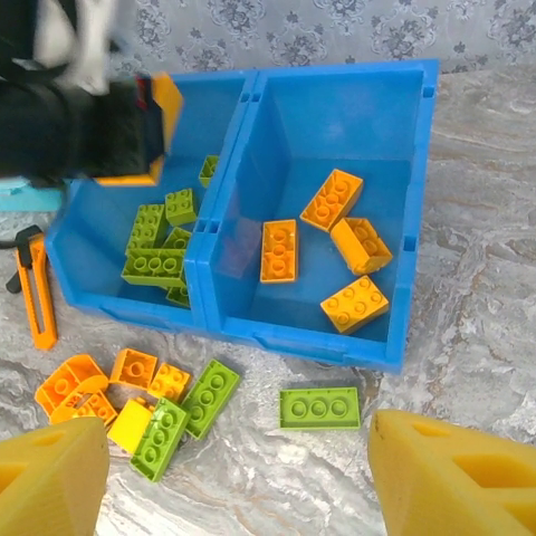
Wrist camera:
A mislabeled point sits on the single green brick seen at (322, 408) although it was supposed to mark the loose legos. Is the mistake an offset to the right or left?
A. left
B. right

B

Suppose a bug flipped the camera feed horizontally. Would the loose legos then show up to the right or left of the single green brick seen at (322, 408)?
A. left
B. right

B

